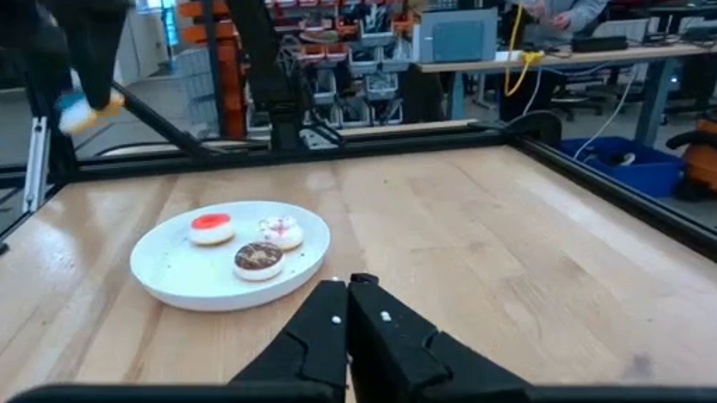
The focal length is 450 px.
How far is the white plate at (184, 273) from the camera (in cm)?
43.4
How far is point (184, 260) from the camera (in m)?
0.463
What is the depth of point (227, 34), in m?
2.518
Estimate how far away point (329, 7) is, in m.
2.229
